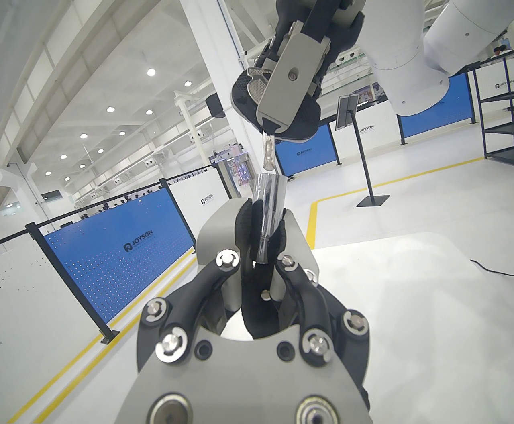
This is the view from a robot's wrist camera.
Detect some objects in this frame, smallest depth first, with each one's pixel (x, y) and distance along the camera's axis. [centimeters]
blue barrier panel: [112, 255]; 191.1 cm
black sign stand: [347, 105]; 197.6 cm
white barrier panel: [198, 197]; 327.8 cm
white barrier panel: [378, 125]; 423.4 cm
blue barrier panel: [294, 158]; 519.6 cm

